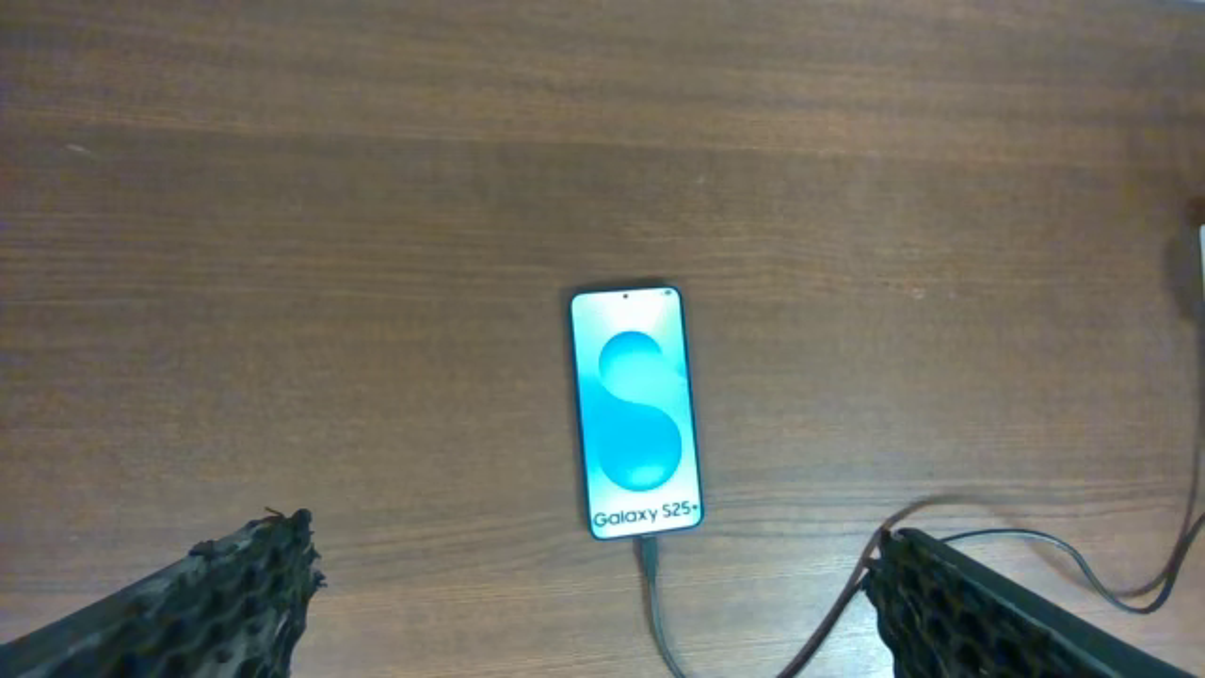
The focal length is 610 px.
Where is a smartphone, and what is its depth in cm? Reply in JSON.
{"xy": [626, 321], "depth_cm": 39.7}
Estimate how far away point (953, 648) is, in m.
0.081
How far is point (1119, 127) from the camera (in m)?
0.495
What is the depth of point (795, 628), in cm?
41.3
